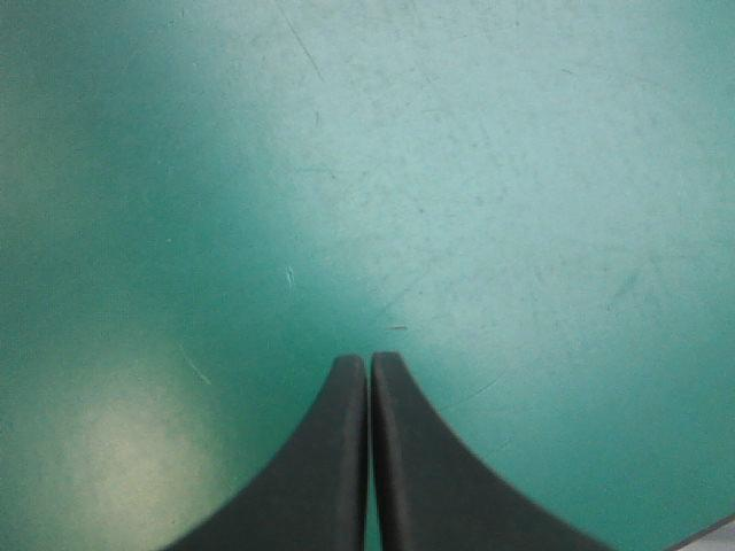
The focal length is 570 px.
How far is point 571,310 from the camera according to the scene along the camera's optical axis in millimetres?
243

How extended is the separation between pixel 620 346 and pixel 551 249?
49mm

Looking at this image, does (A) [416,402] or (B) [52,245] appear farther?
(B) [52,245]

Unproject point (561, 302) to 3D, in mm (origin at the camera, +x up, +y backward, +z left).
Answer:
(-24, -243, -85)

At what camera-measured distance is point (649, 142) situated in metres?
0.251

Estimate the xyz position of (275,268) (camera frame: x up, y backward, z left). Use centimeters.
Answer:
(-0.9, -24.3, 3.8)

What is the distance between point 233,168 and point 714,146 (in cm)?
21.0

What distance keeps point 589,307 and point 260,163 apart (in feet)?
0.507

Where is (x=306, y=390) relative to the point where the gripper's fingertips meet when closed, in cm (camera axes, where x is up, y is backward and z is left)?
(-2.9, -11.8, 2.5)

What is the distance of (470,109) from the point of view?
0.252 meters

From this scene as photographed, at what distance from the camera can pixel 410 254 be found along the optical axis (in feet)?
0.803

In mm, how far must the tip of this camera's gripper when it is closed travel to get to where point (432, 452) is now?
42

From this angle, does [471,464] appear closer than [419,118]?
Yes

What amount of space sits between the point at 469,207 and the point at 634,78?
3.69 inches

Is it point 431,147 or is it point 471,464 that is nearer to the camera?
point 471,464

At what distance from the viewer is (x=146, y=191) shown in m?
0.246

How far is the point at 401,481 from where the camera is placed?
73mm

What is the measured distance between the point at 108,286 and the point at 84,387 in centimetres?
4.3

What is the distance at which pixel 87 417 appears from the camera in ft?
0.776

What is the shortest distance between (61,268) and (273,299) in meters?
0.091

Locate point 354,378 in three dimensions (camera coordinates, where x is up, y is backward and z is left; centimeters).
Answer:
(-2.4, -10.3, 0.2)

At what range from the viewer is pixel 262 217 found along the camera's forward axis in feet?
0.806

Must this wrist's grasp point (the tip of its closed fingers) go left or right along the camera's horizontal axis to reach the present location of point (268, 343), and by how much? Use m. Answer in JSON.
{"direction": "left", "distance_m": 0.042}

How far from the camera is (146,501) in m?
0.233

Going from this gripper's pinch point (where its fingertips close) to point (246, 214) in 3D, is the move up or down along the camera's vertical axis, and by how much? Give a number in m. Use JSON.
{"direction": "up", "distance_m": 0.046}
